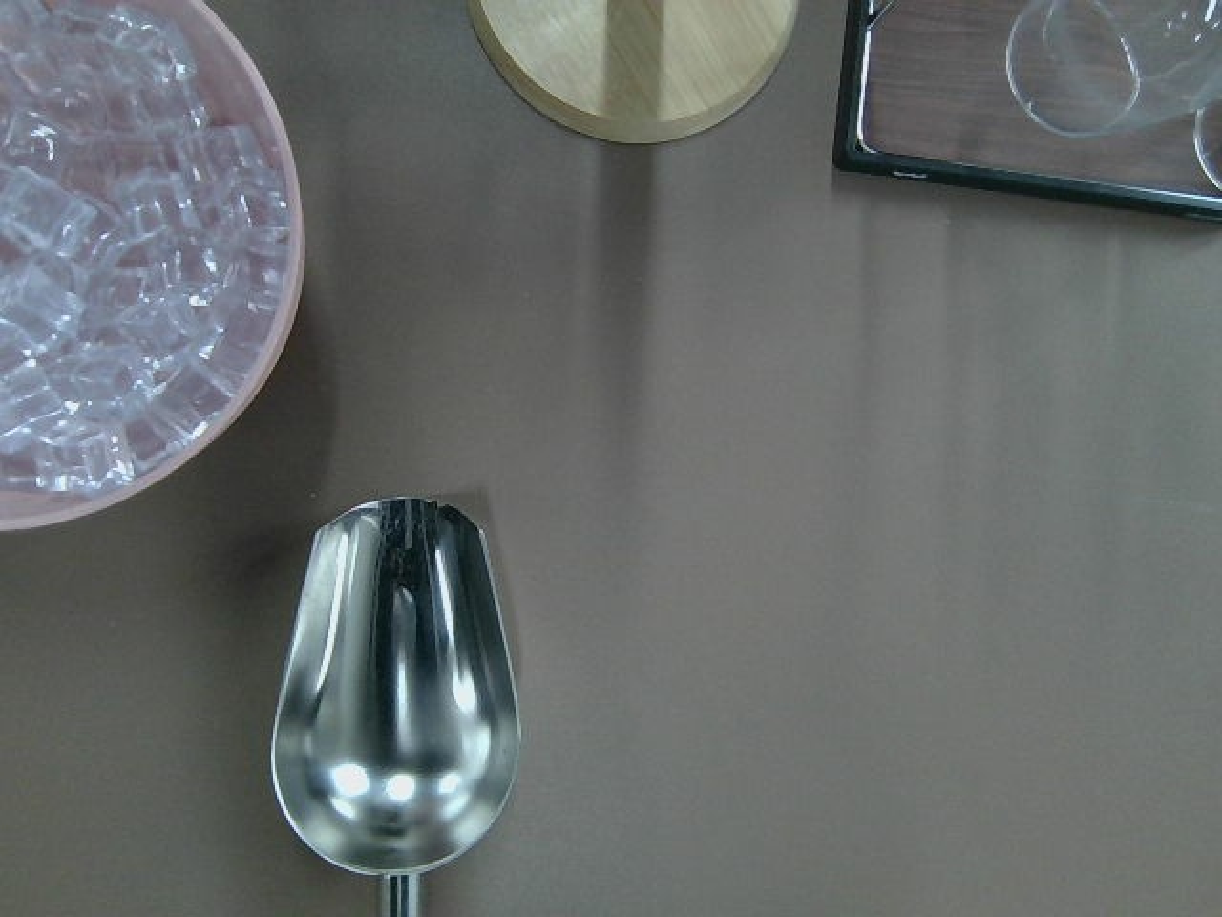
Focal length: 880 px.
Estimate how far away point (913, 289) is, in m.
0.409
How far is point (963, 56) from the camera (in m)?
0.405
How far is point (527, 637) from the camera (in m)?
0.396
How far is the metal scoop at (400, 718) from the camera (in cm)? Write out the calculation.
True span: about 14.6 cm
Edges: (369, 874), (443, 506)
Apparent span = sqrt((443 - 369)^2 + (874 - 506)^2) = 375 px
Distance from the camera = focal length * true span / apparent span = 880 * 14.6 / 375 = 34.3 cm
